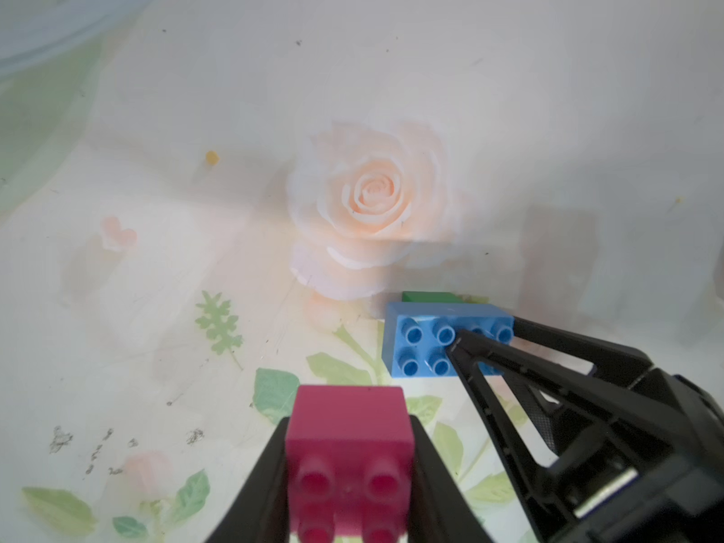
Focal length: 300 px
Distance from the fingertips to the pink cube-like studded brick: 0.02 m.
